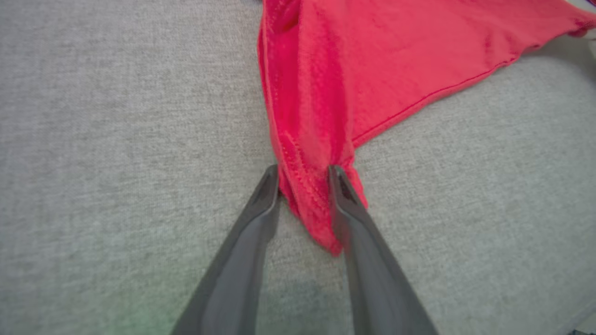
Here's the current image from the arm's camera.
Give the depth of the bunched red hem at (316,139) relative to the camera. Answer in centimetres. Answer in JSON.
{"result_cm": 10.1}
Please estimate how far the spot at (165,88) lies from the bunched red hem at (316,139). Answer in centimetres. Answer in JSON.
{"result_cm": 7.2}
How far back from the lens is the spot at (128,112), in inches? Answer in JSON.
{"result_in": 3.7}
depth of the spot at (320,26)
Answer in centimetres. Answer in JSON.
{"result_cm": 11.4}
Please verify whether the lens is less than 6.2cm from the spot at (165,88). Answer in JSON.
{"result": false}
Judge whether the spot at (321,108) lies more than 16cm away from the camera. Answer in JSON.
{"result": false}
